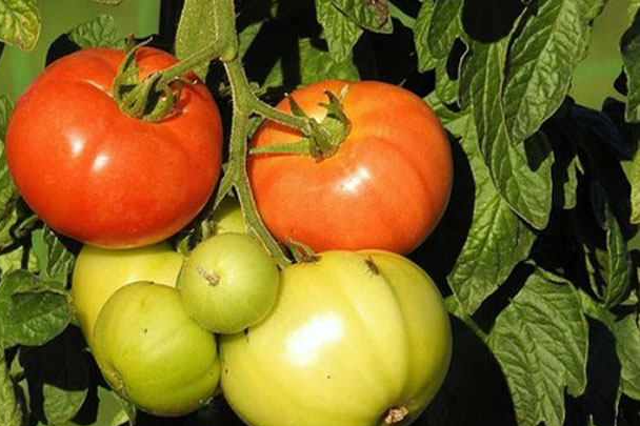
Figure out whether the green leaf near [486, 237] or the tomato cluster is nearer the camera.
the tomato cluster

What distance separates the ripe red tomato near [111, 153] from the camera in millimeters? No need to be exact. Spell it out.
seven hundred fifty-two millimetres

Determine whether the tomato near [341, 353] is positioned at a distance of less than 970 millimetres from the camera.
yes

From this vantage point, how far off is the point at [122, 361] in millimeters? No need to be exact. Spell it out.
seven hundred fifty-four millimetres

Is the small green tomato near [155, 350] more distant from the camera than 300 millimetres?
yes

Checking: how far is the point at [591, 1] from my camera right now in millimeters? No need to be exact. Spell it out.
seven hundred eighty-three millimetres

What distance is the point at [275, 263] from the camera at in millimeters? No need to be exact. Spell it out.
seven hundred fifty-one millimetres

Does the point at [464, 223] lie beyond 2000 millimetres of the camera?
no

